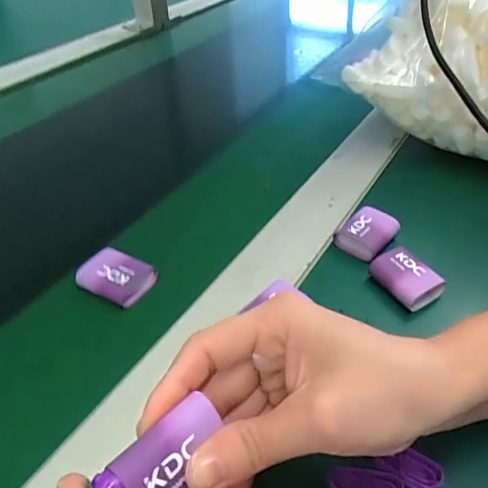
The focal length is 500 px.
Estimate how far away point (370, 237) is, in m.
0.368
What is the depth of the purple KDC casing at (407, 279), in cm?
34.1
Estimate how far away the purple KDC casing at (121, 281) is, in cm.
34.2
